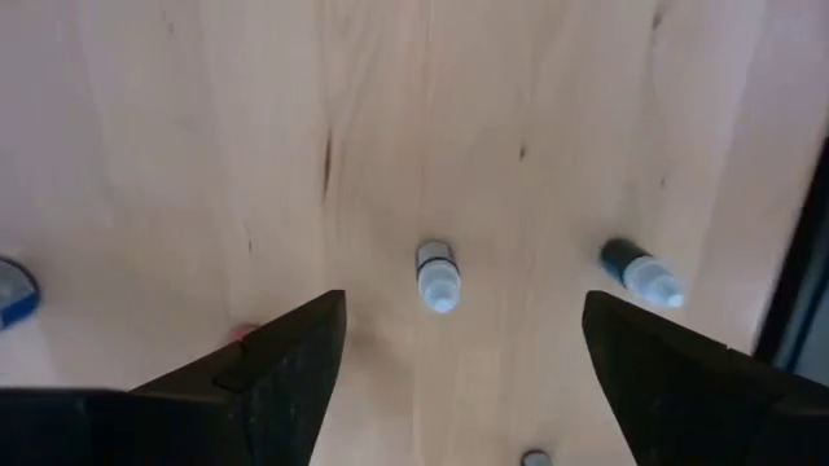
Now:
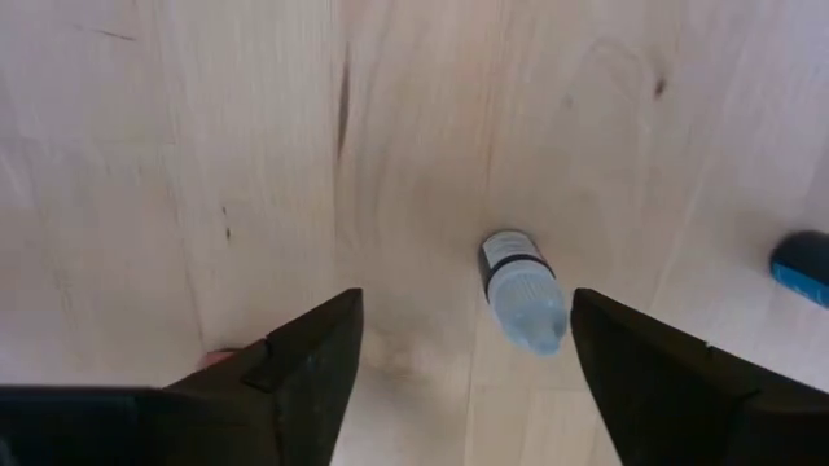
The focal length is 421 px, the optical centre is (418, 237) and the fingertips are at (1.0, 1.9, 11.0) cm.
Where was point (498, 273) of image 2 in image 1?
[424, 267]
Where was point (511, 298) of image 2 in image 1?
[431, 283]
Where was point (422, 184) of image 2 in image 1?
[379, 211]
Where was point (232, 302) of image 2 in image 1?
[251, 293]
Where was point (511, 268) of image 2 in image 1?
[431, 264]
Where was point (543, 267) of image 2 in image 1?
[451, 264]
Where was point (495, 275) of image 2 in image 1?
[423, 269]
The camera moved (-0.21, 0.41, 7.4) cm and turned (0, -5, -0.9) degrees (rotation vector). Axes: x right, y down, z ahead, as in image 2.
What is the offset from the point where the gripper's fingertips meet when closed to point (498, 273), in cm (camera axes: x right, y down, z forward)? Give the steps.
Same point in image 1: (424, 267)
Lens distortion: small
With the camera's turn undone = (424, 267) rotated by (0, 5, 0.9) degrees = (460, 268)
Shift in x = 460 - 498 = -38 px
Pixels from centre = 460 - 418 = 42 px
Depth = (focal length × move right - pixels from centre × move ahead) / shift = (421 × (-0.21) - 42 × 7.4) / (-38) = (-88.41 - 310.8) / (-38) = -399.21 / (-38) = 10.5 cm
Right of the camera = (x - centre x) × depth / focal length = (498 - 418) × 10.5 / 421 = 2.0 cm
Down from the camera = (y - centre y) × depth / focal length = (273 - 237) × 10.5 / 421 = 0.9 cm
Offset = (right, down, depth) - fingertips = (2.0, 0.9, 10.5) - (1.0, 1.9, 11.0) = (1.0, -1.0, -0.5) cm
Between the fingers? maybe
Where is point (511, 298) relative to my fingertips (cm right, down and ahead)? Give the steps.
Same point in image 1: (431, 283)
Lens distortion: small
With the camera's turn undone = (431, 283) rotated by (0, 5, 0.9) degrees = (467, 284)
Shift in x = 467 - 511 = -44 px
Pixels from centre = 467 - 418 = 49 px
Depth = (focal length × move right - pixels from centre × move ahead) / shift = (421 × (-0.21) - 49 × 7.4) / (-44) = (-88.41 - 362.6) / (-44) = -451.01 / (-44) = 10.3 cm
Right of the camera = (x - centre x) × depth / focal length = (511 - 418) × 10.3 / 421 = 2.3 cm
Down from the camera = (y - centre y) × depth / focal length = (298 - 237) × 10.3 / 421 = 1.5 cm
Offset = (right, down, depth) - fingertips = (2.3, 1.5, 10.3) - (1.0, 1.9, 11.0) = (1.3, -0.4, -0.7) cm
Between the fingers? yes
